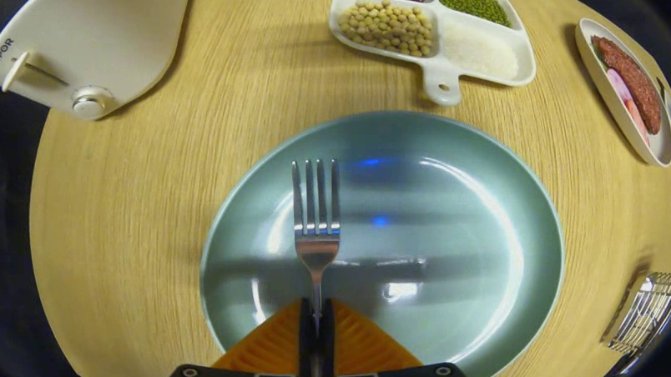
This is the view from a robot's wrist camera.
Looking through the camera, the round wooden counter at pixel 128,216 is about 175 mm away.
The z-distance from the camera to the pale blue-green round plate at pixel 444,157 is 145 mm.
Of the slim silver metal fork at pixel 315,216 and pixel 335,85, the more distant from the viewpoint is pixel 335,85.
The camera's distance to pixel 369,271 comes out to 150 mm.
In this image, the depth of pixel 373,6 is roughly 165 mm.
